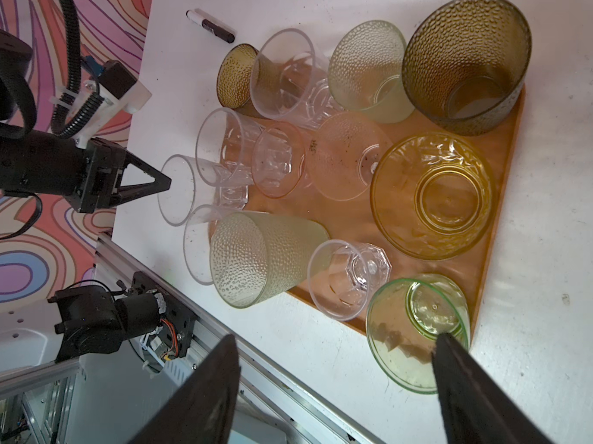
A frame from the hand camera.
Where's the tray at (346, 220) relative to the claw, left or right? Right, that's it.
How far ahead, along the approach direction, is the tray at (346, 220) from the gripper fingers? No need to be exact. Close to 9 inches.
